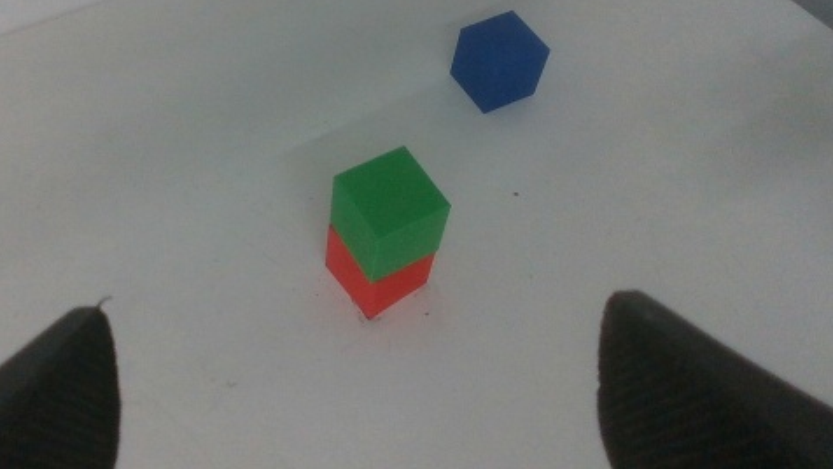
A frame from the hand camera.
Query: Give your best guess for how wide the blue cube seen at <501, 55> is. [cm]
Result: 6.8cm
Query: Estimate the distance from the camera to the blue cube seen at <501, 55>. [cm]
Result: 61.0cm
